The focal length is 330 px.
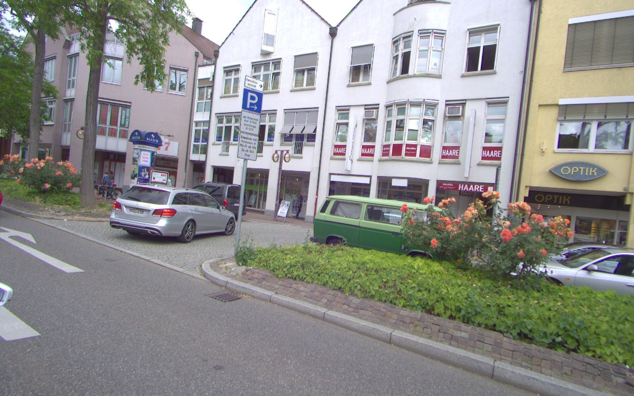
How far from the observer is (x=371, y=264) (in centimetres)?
573

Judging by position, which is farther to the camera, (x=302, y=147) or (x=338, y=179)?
(x=302, y=147)

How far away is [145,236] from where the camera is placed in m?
9.36

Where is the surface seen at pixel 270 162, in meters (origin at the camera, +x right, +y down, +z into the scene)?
(-3.20, -2.87, 21.94)

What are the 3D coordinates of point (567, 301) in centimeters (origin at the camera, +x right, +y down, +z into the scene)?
(342, 125, 447)

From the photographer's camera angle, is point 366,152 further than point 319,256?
Yes

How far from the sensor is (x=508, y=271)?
4.83 m

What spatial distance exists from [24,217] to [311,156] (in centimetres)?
1383

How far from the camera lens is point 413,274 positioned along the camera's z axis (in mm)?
5504

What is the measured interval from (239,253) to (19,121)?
20.0 metres

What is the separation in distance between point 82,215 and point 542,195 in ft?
64.2

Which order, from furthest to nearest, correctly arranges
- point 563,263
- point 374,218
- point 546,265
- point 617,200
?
1. point 617,200
2. point 374,218
3. point 563,263
4. point 546,265

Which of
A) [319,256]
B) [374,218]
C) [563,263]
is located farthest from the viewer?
[374,218]

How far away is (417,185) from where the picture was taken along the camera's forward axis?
19670 mm

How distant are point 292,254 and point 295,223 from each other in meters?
12.4

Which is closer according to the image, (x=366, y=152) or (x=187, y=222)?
(x=187, y=222)

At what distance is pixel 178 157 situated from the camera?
27.7m

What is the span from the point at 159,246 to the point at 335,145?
13.3 metres

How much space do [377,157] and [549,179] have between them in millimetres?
7889

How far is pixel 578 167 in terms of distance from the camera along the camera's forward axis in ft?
44.2

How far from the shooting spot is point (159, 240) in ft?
30.2

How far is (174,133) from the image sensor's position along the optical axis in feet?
90.6

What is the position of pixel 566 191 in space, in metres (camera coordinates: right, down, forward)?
(11.30, -0.68, 14.82)
